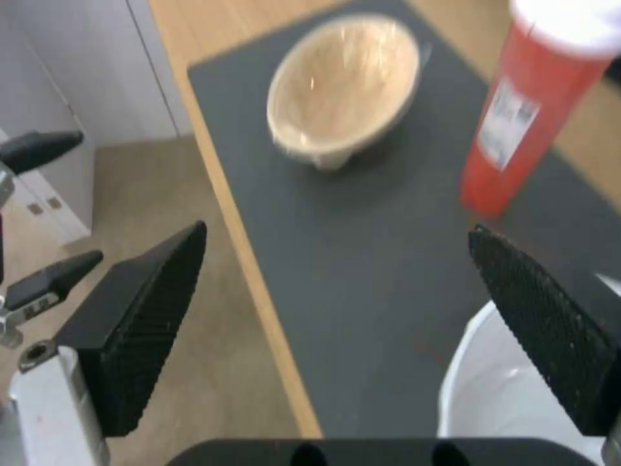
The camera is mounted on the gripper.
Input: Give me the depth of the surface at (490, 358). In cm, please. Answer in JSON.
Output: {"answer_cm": 28.3}
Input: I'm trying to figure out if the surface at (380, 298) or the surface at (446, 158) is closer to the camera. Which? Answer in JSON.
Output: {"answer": "surface at (380, 298)"}
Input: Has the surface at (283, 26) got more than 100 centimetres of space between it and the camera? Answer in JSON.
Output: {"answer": false}
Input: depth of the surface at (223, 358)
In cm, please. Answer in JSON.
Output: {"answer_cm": 109.9}
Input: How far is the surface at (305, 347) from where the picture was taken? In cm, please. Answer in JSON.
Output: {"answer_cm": 31.1}
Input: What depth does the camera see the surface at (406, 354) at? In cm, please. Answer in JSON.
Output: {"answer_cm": 30.6}
